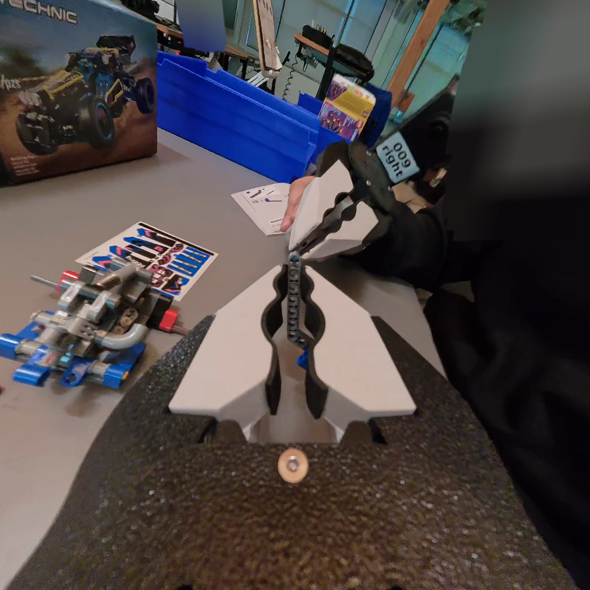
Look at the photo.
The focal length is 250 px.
The dark holed beam at (294, 303) sits deeper in the scene than point (436, 391), by 7.9 centimeters.
Point (112, 241) appears at a camera distance of 22.3 centimeters.
From where the picture was taken, point (137, 154) is about 33.5 centimeters away.
Point (27, 21) and point (130, 43) differ in depth, and the closer of them is point (27, 21).
In the real scene, the dark holed beam at (294, 303) and point (130, 43) are separated by 34.1 centimeters, point to point.
The straight-line distance between point (333, 135) and point (436, 391) is 81.2 centimeters.
Point (150, 511) is at a depth of 4.4 centimeters.
